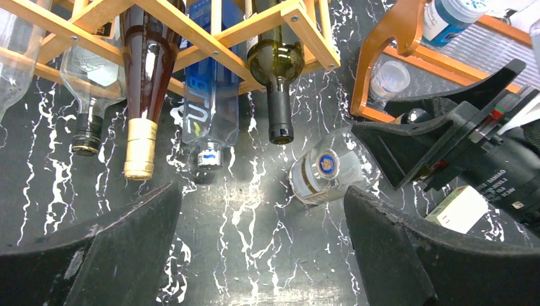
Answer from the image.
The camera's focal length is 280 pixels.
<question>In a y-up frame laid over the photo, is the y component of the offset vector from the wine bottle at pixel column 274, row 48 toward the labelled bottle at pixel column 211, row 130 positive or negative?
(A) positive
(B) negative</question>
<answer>B</answer>
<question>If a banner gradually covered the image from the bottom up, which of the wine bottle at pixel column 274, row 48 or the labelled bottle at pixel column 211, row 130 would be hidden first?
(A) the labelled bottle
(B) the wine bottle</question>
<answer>A</answer>
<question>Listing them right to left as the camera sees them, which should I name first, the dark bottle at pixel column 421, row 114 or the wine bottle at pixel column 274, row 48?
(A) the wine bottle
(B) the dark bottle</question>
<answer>B</answer>
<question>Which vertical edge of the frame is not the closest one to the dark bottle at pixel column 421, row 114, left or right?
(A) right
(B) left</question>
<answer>B</answer>
